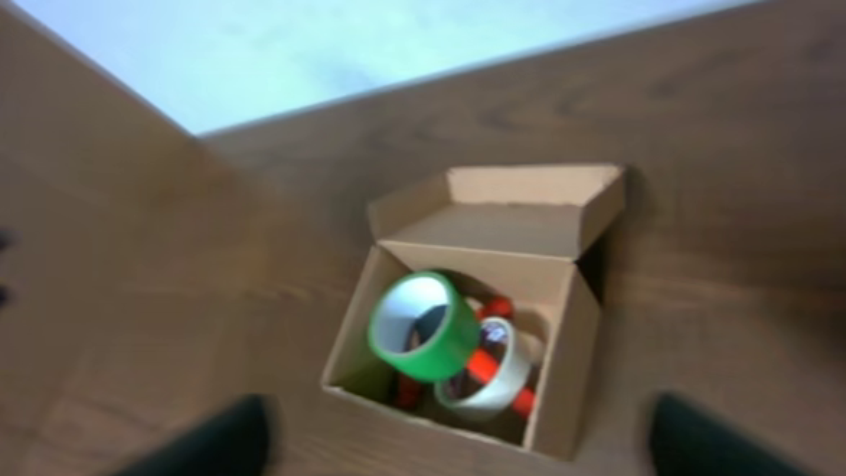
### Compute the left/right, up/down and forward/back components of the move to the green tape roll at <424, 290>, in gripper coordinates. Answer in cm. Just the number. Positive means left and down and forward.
[3.1, 12.9, 29.6]

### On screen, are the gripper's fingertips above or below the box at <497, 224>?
below

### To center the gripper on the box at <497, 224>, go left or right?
right

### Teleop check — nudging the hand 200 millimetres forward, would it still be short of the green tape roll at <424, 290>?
yep

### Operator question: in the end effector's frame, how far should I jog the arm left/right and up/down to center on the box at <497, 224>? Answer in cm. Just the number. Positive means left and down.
[-3.6, 8.1]

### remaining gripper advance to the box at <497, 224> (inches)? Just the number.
13.3

